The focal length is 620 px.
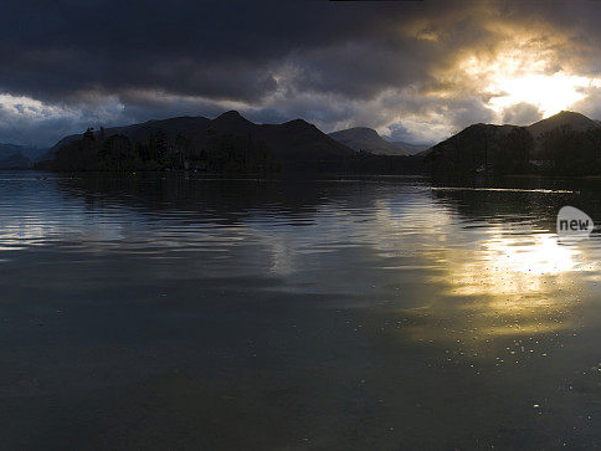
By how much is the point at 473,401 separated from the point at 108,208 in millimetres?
51071

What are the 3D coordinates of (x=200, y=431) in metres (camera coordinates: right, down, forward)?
(-1.46, 3.03, 9.18)

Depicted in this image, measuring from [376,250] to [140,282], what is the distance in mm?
11708

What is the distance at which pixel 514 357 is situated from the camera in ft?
40.1

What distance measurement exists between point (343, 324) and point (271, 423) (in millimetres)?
5797

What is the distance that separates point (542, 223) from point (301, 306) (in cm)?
2992

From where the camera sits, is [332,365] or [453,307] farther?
[453,307]

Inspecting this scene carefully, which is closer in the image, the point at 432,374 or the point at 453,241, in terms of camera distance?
the point at 432,374

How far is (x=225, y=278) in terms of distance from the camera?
843 inches

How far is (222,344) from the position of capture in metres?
13.5

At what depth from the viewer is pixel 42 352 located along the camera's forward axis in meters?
13.1

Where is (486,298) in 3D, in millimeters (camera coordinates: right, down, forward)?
(5385, 2126, 17629)

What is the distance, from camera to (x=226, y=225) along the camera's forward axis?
40.5 m

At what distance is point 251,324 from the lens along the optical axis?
15091 millimetres

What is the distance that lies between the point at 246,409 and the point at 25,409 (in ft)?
11.6

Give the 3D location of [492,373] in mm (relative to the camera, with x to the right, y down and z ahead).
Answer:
(3562, 2744, 11277)

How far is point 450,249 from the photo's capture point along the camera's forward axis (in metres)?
28.8

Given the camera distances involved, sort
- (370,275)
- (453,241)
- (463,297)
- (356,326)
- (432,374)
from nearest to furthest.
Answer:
(432,374), (356,326), (463,297), (370,275), (453,241)

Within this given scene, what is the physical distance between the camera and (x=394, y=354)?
12575 millimetres

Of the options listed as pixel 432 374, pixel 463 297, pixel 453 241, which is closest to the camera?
pixel 432 374

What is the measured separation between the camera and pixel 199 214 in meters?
50.3

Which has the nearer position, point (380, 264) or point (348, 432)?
point (348, 432)

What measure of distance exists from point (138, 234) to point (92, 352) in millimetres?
23115
